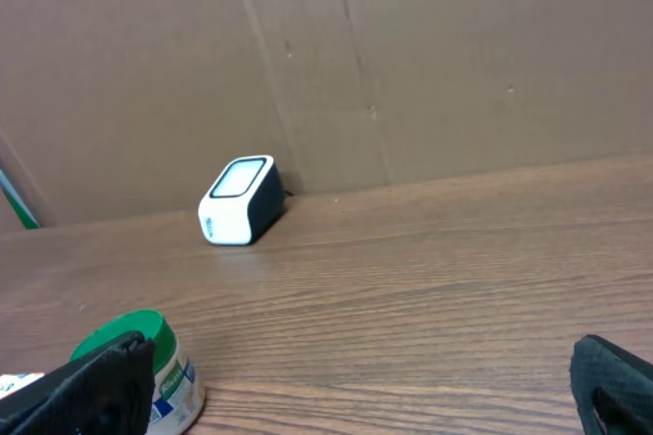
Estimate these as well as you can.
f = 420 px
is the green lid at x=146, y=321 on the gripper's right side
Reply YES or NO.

NO

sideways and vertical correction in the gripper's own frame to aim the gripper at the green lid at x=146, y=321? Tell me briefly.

It's 0.172m to the left and 0.141m down.

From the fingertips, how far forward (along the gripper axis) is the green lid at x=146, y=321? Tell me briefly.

0.175m.

